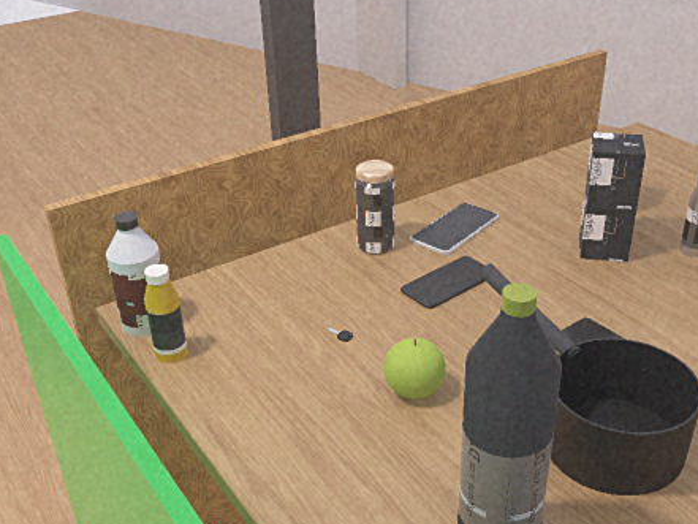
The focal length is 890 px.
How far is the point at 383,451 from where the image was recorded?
1048mm

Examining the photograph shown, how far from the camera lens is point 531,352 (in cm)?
77.5

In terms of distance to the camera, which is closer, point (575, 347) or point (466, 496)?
point (466, 496)

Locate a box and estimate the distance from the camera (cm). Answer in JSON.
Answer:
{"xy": [611, 197], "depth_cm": 133.4}

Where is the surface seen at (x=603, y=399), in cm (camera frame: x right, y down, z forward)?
(32.2, 17.4, 110.7)

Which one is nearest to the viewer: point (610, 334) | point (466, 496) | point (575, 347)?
point (466, 496)

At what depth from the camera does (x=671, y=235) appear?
1.453m

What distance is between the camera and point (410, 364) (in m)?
1.086

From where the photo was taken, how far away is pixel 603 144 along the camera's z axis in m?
1.320

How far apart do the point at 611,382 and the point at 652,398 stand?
0.052 meters

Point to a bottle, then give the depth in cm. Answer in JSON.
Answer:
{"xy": [165, 315], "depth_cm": 116.7}

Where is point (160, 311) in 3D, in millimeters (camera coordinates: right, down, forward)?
(-245, 64, 1162)

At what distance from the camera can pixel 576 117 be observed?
75.44 inches

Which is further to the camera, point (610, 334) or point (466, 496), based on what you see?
point (610, 334)

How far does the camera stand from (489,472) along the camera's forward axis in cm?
83.4

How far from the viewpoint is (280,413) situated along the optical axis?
43.79 inches

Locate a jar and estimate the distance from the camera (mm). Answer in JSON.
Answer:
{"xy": [375, 206], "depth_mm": 1379}

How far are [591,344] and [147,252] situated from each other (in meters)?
0.593

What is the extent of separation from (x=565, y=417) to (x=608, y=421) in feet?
0.438

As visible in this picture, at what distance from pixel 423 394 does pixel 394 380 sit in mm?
41
